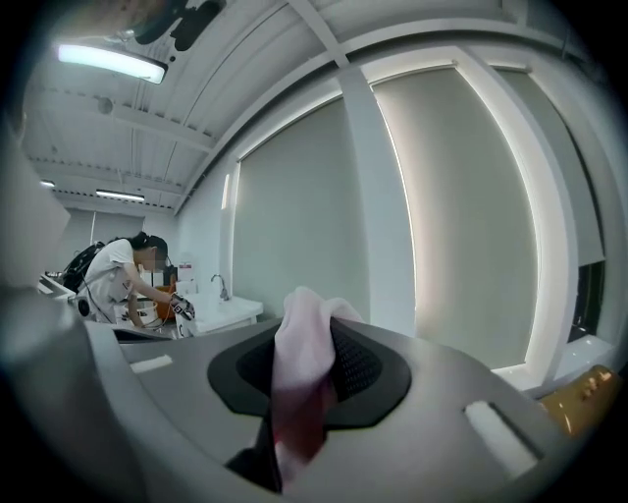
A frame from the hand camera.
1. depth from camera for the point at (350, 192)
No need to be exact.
0.9m
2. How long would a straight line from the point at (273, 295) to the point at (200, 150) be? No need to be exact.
2.3m
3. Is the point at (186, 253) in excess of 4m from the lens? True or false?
False
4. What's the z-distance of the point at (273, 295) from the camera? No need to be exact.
1.2m
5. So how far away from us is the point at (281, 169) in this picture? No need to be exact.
1.2m
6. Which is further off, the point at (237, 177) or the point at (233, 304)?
The point at (237, 177)
